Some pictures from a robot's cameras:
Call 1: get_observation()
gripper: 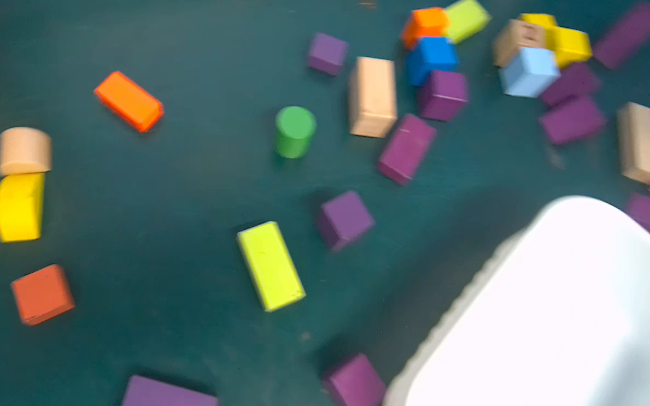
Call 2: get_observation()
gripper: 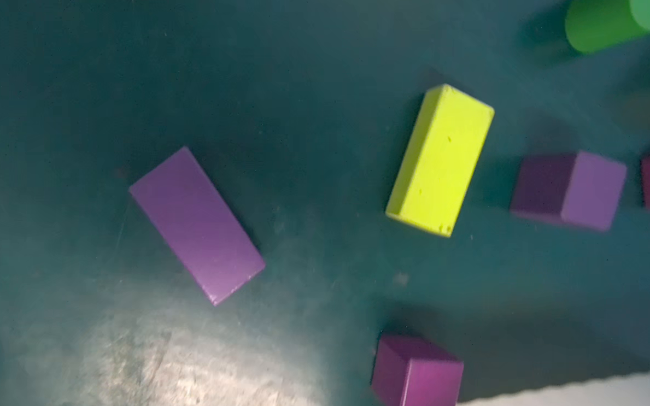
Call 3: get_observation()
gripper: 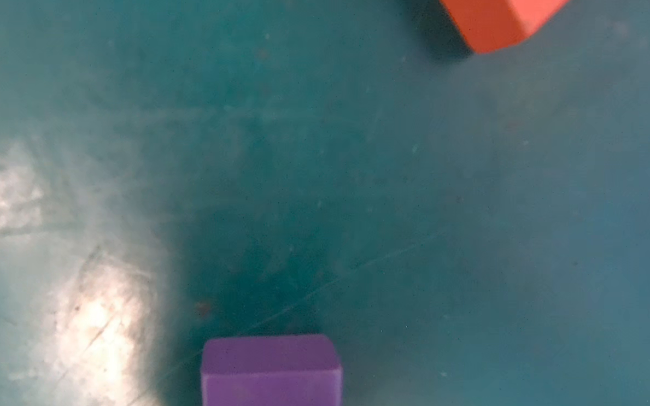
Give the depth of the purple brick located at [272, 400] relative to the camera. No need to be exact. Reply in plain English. Roughly 7 centimetres.
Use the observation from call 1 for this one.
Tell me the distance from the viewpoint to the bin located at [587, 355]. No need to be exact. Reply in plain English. It's 33 centimetres away.
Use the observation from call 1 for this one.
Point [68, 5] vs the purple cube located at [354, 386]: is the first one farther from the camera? Yes.
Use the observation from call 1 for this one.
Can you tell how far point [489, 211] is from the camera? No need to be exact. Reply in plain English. Somewhere near 36 centimetres.
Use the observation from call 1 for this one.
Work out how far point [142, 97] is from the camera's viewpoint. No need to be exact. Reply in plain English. It's roughly 29 centimetres from the lens.
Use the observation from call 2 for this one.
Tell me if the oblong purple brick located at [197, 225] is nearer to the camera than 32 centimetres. Yes.
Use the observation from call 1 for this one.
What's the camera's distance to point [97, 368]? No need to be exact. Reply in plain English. Looks like 23 centimetres.
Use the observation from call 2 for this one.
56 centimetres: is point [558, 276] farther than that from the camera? No.
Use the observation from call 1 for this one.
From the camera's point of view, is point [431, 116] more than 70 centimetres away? No.
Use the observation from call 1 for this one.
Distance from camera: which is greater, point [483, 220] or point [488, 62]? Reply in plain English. It's point [488, 62].
